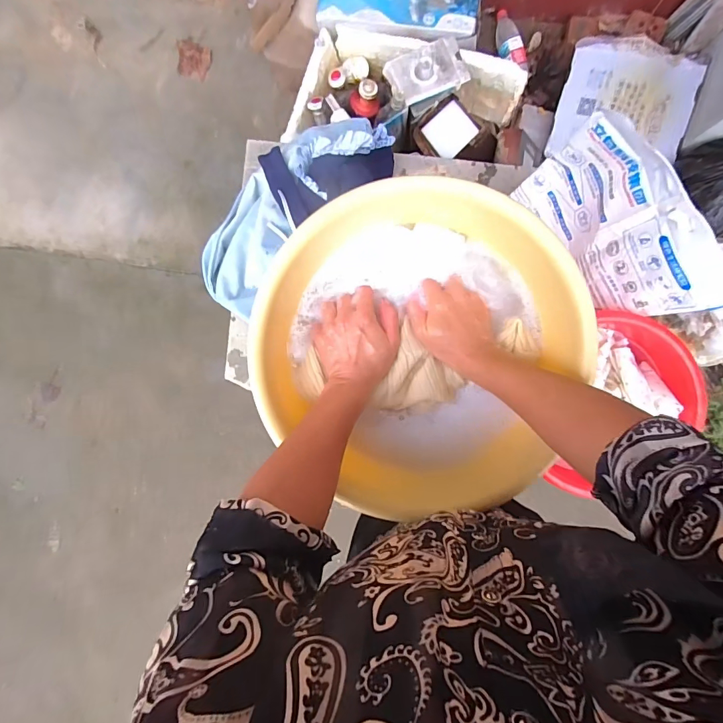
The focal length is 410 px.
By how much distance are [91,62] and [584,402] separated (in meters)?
2.050

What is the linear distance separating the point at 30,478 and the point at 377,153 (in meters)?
1.550

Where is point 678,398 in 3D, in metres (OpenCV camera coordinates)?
(0.581, 0.069, 0.745)

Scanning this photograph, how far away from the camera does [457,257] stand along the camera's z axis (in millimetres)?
526

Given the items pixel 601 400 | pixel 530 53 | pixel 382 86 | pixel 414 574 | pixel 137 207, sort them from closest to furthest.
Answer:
pixel 414 574 < pixel 601 400 < pixel 382 86 < pixel 530 53 < pixel 137 207

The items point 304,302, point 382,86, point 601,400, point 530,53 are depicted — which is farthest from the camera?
point 530,53

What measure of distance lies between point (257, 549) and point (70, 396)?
1.484 meters

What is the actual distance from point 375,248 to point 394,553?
35.5 centimetres

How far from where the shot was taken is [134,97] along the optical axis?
1521mm

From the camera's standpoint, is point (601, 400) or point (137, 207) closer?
point (601, 400)

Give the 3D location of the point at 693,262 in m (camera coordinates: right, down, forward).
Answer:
(0.500, -0.149, 0.612)

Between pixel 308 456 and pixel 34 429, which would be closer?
pixel 308 456

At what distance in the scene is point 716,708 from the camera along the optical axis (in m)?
0.162

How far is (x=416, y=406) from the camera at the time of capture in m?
0.543

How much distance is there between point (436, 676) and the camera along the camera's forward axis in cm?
20.3

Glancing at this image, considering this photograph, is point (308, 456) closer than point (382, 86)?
Yes

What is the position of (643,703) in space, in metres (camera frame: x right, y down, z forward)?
(0.123, 0.149, 0.178)

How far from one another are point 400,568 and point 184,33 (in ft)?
6.282

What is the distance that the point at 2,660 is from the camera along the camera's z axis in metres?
1.385

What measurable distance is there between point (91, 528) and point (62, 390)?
496 millimetres

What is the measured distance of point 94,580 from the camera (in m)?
1.450

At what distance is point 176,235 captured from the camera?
1469 mm

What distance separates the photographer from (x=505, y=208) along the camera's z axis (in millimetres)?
453
